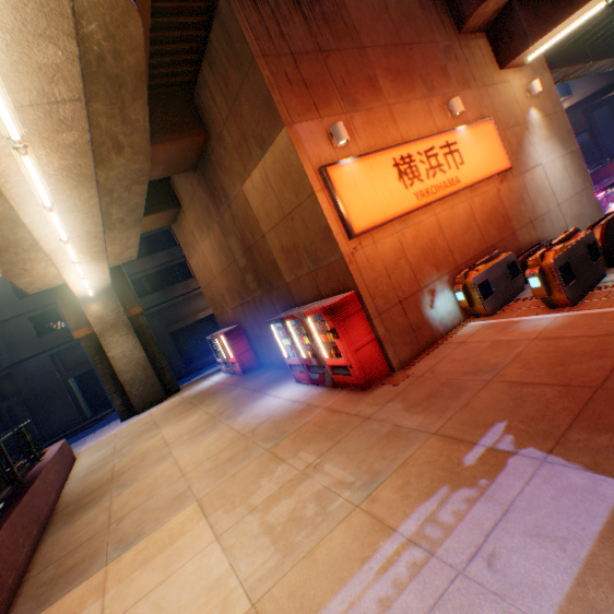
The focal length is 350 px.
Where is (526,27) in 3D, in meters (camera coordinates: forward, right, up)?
(10.44, 6.61, 8.44)

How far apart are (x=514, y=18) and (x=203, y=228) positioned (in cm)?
1239

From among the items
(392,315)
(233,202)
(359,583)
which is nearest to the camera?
(359,583)

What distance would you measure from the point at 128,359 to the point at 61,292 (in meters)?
4.42

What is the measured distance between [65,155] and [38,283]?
10.3 metres

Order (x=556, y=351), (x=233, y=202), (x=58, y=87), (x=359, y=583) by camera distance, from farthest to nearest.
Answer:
(x=233, y=202) > (x=556, y=351) > (x=58, y=87) > (x=359, y=583)

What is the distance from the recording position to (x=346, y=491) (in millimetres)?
4658

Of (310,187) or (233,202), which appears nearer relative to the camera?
(310,187)

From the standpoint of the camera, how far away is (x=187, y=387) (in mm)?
18560

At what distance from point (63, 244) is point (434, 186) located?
9.70 m

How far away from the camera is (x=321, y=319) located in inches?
317

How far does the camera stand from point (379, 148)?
8468mm

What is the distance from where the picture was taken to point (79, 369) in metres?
25.8

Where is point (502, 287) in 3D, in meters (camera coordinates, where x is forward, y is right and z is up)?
(8.87, 4.93, 0.49)

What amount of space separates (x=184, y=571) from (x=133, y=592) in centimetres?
74

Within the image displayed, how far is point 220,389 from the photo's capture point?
14.3 meters

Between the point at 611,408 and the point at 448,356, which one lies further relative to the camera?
the point at 448,356

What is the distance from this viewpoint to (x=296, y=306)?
405 inches

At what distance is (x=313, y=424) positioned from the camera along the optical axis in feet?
23.4

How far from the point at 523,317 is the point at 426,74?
7167 millimetres

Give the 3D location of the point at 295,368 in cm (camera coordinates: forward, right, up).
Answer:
(1015, -34, -177)

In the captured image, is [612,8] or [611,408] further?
[612,8]

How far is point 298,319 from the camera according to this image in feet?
29.3
